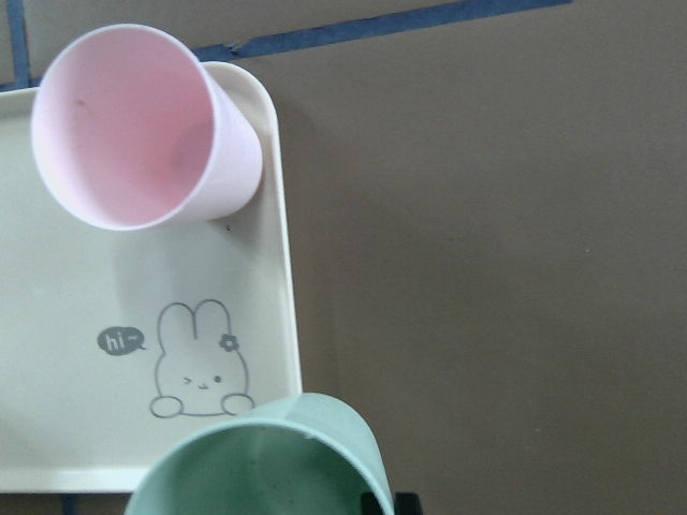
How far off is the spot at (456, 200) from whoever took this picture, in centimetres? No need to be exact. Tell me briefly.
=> Close to 25cm.
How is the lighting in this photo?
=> Dim and soft
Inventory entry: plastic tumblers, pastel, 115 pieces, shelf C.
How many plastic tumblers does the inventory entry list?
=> 115 pieces
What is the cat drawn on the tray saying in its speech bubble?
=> The drawing is a bunny, not a cat, and its speech bubble says "hi~".
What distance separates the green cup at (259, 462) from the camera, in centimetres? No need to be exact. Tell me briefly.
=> 22cm, roughly.
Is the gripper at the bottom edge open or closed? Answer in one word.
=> Closed
